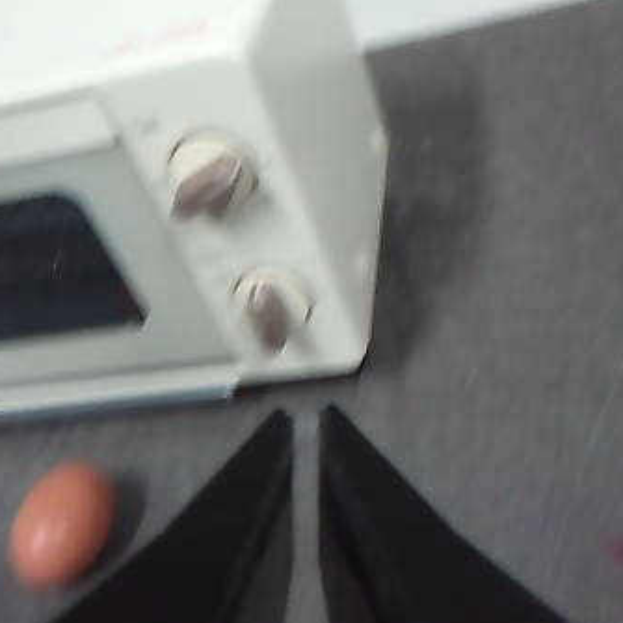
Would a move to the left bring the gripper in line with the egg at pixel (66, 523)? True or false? true
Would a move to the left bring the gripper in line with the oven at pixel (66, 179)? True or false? true
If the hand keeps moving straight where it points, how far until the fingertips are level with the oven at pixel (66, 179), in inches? 9.4
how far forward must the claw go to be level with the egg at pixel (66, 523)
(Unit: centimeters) 20.1
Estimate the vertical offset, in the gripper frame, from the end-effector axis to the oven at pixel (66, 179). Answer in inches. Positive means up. -1.5
